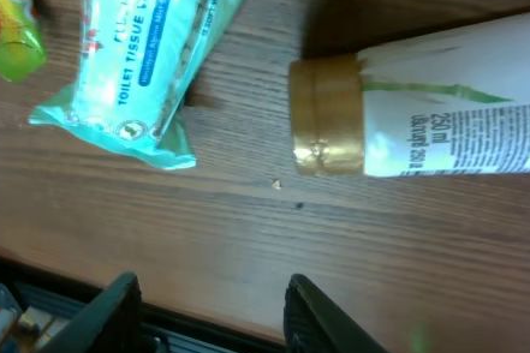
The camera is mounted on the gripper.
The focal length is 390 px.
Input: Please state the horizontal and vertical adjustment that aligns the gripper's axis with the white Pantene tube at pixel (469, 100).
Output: 83 millimeters right and 35 millimeters up
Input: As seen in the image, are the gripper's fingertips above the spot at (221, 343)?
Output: yes
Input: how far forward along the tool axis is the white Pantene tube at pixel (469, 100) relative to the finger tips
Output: 49 millimeters
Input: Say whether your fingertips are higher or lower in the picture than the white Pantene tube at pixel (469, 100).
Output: lower
